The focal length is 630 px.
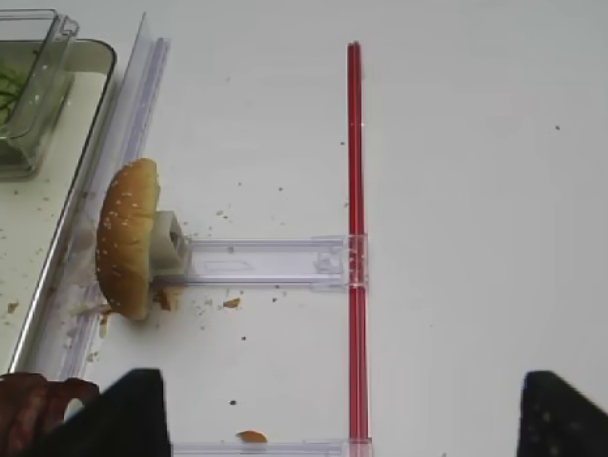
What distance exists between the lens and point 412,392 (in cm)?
35.4

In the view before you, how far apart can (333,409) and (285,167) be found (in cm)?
18.7

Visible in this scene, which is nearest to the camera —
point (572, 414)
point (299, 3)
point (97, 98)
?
point (572, 414)

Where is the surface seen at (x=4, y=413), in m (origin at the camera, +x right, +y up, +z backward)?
(-0.133, -0.083, -0.295)

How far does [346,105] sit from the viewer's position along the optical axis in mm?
504

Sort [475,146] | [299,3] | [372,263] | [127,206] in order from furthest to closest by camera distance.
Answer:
[299,3] → [475,146] → [372,263] → [127,206]

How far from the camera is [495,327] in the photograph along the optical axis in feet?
1.235

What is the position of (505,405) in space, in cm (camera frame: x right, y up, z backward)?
(11.2, -9.8, -34.6)

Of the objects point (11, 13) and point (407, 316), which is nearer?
point (407, 316)

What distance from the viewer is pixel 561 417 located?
0.313 feet

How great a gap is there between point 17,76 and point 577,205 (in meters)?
0.427

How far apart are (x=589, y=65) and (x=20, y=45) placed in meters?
0.458

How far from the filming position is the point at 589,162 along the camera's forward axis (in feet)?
1.490

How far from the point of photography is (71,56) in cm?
52.7

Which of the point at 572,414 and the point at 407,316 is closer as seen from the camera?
the point at 572,414

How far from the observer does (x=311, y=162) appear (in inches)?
18.39

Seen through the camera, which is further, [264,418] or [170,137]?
[170,137]

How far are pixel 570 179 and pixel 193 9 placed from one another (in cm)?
36.1

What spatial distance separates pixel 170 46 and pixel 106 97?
0.291ft

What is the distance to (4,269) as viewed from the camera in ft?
1.374

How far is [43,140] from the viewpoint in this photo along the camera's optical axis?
483 mm

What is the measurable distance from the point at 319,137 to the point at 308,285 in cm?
13.2

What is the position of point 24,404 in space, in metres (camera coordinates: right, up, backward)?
(-0.127, -0.080, -0.299)
